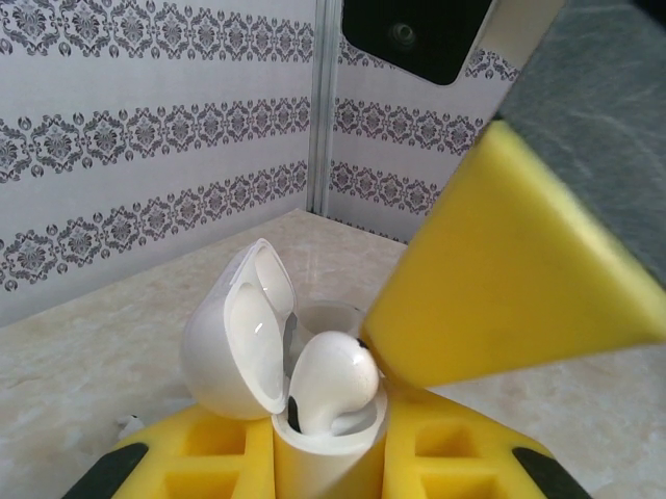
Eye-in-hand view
distance from camera to pixel [239, 113], in cm? Round it.
72
Could you figure out which of the white charging case located at [325, 448] and pixel [403, 174] is farther away?
pixel [403, 174]
which one is more distant pixel [120, 293] or the white earbud located at [335, 384]
pixel [120, 293]
How much more remote from the camera is pixel [26, 240] than pixel [172, 381], in cm? Round it.
7
I need to know if pixel [92, 410] is closer than 90 cm to the camera.
yes
What's the depth to pixel [375, 62], in cm? Round it.
78
